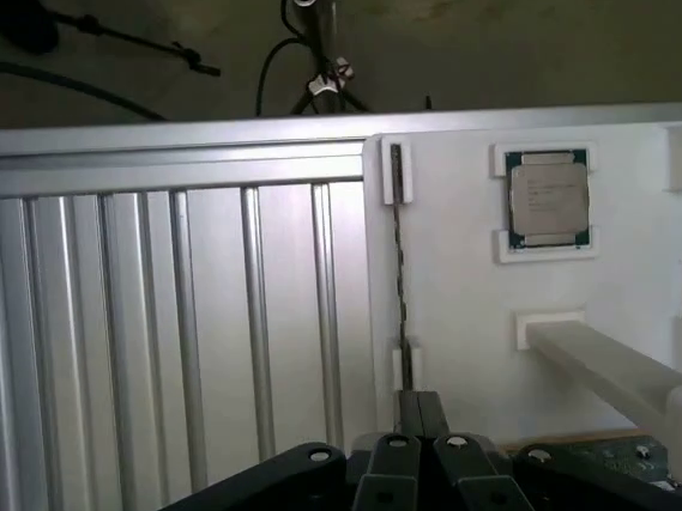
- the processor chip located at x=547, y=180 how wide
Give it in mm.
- 43 millimetres
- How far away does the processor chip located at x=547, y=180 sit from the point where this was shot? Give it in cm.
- 25 centimetres
